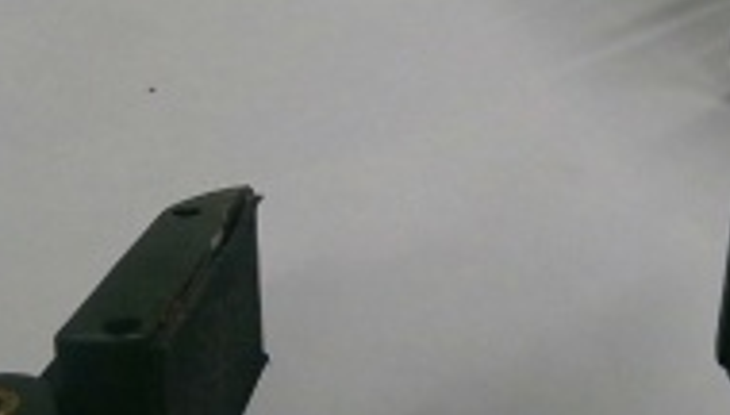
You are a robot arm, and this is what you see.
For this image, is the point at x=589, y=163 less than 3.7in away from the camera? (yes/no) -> no
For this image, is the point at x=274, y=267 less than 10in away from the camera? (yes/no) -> yes
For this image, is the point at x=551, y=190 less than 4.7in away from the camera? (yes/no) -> no
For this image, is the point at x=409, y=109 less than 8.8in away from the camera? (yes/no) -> yes
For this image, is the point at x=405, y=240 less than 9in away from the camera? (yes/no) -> yes
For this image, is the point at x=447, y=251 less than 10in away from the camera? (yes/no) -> yes
